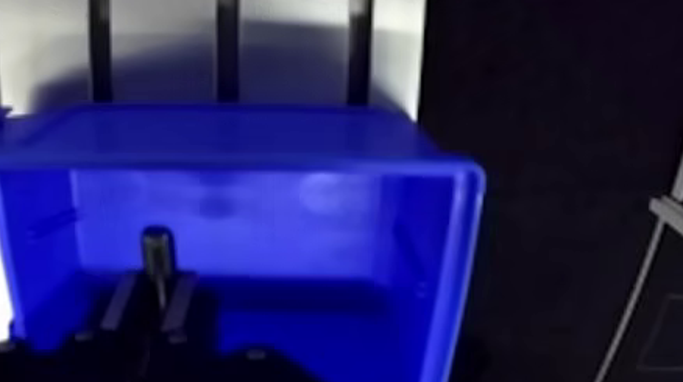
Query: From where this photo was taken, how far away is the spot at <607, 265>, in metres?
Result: 1.399 metres
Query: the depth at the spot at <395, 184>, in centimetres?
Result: 24.6 centimetres
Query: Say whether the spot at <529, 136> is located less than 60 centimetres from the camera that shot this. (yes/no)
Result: No
